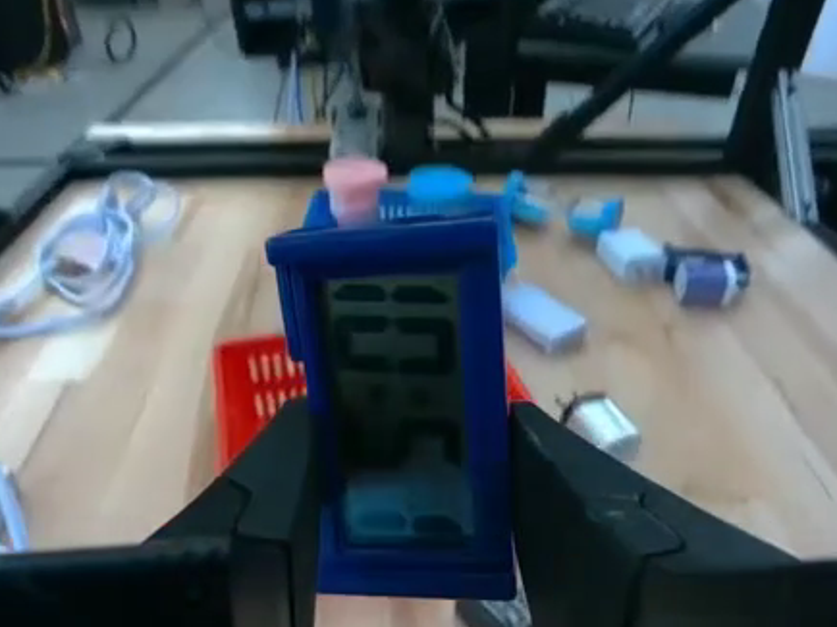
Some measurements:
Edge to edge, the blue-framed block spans 3 cm.
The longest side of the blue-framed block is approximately 6 cm.
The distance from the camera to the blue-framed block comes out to 10 cm.
